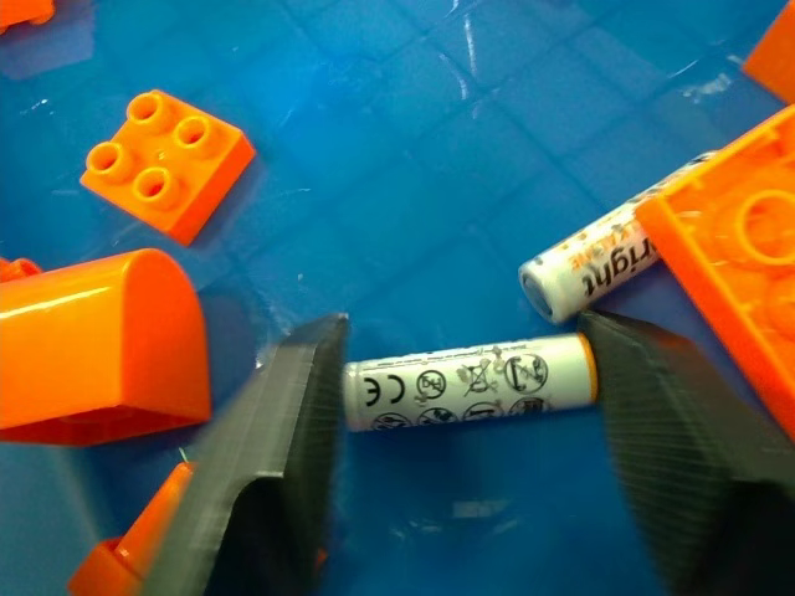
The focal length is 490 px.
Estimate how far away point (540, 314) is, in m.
0.110
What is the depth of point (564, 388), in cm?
9.5
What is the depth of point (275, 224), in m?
0.128
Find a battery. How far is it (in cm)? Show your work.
Location: (544, 373)
Endpoints: (465, 348), (474, 418)
Apparent span = sqrt((474 - 465)^2 + (418 - 348)^2) = 71 px
Actual span: about 1.4 cm
Distance = focal length * actual span / apparent span = 490 * 1.4 / 71 = 9.7 cm
